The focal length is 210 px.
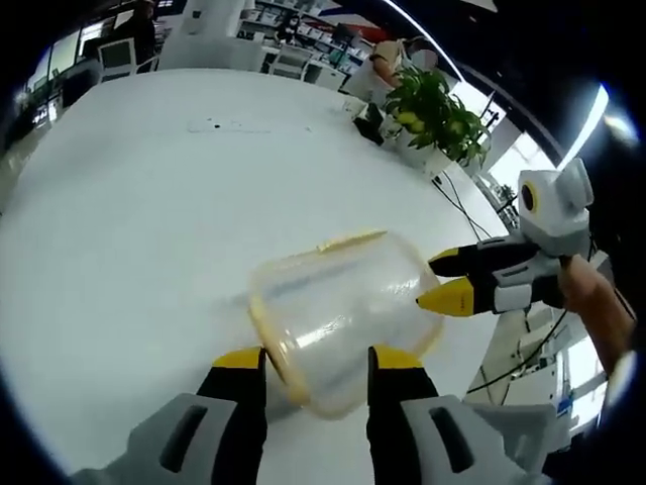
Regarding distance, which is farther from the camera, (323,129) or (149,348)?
(323,129)

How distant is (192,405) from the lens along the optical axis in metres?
0.046

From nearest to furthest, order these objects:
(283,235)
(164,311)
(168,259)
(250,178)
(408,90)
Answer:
(164,311) < (168,259) < (283,235) < (250,178) < (408,90)

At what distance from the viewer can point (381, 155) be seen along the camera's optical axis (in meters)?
0.542

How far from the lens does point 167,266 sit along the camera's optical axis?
0.531 ft

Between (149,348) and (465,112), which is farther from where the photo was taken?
(465,112)

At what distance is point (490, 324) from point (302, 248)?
460mm

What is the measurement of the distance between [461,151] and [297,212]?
60.1 centimetres

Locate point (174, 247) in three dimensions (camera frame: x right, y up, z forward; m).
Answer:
(-0.142, 0.003, 0.174)

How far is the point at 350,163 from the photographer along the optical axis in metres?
0.421

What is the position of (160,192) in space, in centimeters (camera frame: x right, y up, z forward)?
(-18.8, 6.8, 19.6)

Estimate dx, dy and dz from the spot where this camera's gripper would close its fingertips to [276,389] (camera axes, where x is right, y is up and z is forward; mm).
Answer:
(-34, -66, 24)

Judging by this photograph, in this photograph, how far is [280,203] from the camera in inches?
10.51

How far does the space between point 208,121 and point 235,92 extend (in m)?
0.230

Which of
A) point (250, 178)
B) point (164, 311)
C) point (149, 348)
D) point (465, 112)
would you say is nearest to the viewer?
point (149, 348)

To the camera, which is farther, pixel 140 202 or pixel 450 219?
pixel 450 219

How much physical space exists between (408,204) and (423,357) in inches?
12.60

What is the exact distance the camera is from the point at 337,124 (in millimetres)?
544

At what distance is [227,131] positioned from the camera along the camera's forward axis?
1.019 ft

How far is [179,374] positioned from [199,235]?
0.135 metres

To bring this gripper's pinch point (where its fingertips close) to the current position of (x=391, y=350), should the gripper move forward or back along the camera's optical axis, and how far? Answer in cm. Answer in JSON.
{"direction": "back", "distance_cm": 2.5}

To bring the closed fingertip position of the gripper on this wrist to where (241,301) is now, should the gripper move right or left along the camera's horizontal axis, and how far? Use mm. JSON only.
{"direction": "left", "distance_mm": 67}

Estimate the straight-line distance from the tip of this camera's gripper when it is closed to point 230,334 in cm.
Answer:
8.3

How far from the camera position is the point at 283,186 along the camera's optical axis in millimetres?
288

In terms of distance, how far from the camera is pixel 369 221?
12.99 inches

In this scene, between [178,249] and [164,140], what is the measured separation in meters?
0.212

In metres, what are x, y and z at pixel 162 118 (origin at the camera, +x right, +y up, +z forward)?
(-0.299, 0.249, 0.264)
